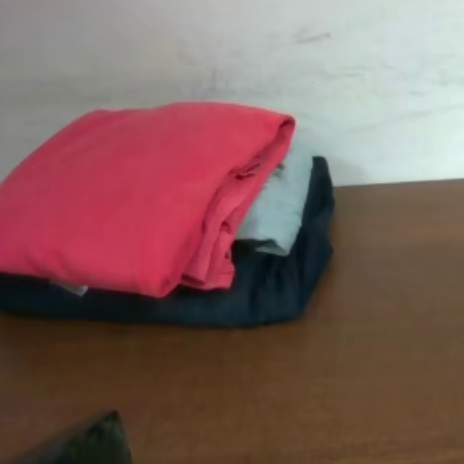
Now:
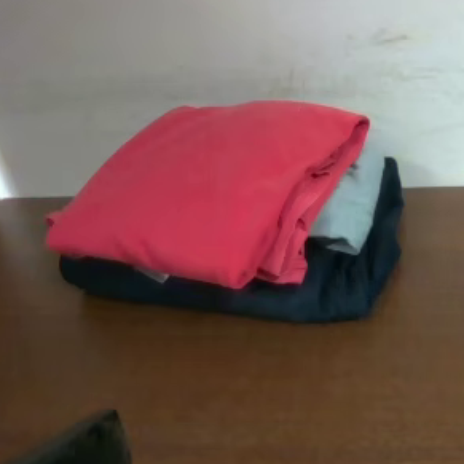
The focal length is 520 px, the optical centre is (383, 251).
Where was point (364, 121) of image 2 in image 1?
[289, 121]
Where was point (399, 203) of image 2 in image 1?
[330, 202]
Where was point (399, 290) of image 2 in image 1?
[331, 290]
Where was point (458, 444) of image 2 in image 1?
[391, 438]
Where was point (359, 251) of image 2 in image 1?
[288, 252]
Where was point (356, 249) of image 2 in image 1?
[285, 250]
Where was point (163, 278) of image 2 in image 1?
[82, 290]
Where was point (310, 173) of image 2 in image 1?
[234, 174]
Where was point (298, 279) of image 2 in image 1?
[226, 284]
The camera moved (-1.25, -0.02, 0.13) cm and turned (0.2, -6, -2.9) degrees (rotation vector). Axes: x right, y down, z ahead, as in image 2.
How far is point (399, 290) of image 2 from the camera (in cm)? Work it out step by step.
In image 1: (331, 290)
Lens distortion: small
Corrected for the turn = (331, 290) rotated by (-0.2, 6, 2.9) degrees = (384, 290)
Parallax in x = 384 - 399 = -15 px
Pixels from centre = 384 - 383 = 1 px
Depth = (focal length * move right - pixels from centre * move ahead) / parallax = (520 * (-1.25) - 1 * 0.13) / (-15) = (-650 - 0.13) / (-15) = -650.13 / (-15) = 43.3 cm
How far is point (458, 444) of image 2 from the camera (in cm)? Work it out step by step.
In image 1: (391, 438)
Lens distortion: small
Corrected for the turn = (391, 438) rotated by (-0.2, 6, 2.9) degrees = (436, 443)
Parallax in x = 436 - 458 = -22 px
Pixels from centre = 436 - 383 = 53 px
Depth = (focal length * move right - pixels from centre * move ahead) / parallax = (520 * (-1.25) - 53 * 0.13) / (-22) = (-650 - 6.89) / (-22) = -656.89 / (-22) = 29.9 cm
